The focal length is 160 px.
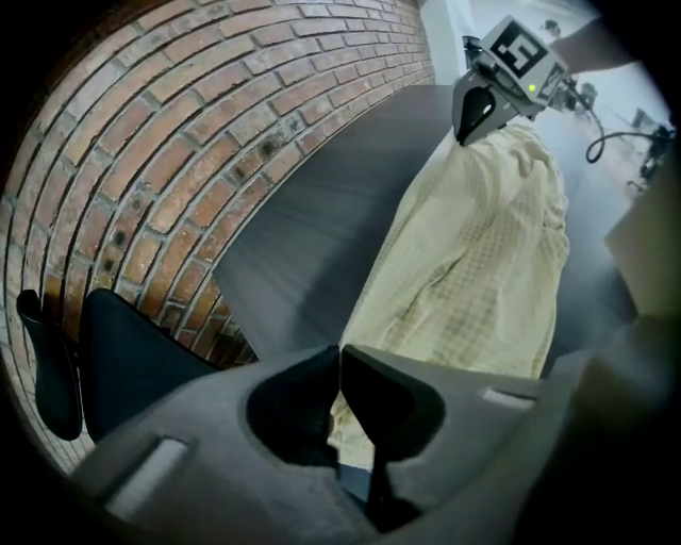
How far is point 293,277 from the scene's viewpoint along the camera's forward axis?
8.60 inches

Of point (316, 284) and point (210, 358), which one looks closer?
point (316, 284)

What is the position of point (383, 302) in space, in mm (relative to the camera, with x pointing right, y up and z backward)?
(43, -34, -157)

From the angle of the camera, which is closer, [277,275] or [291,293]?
[291,293]

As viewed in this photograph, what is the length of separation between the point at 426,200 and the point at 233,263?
1.157ft

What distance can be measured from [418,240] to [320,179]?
242 millimetres

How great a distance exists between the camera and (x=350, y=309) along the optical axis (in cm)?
17.0

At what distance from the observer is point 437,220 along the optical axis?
6.56 inches

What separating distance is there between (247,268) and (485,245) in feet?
1.143

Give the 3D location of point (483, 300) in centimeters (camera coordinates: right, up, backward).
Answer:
(13.1, -2.9, -11.8)

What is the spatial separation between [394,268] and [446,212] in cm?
9.7

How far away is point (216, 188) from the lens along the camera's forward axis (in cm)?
26.2

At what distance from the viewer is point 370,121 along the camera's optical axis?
37.5 cm

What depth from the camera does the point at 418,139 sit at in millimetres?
261

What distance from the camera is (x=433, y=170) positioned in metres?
0.202

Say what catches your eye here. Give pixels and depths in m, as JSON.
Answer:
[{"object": "yellow pants", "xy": [468, 246], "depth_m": 0.144}]

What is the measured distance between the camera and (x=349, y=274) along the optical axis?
0.189 m
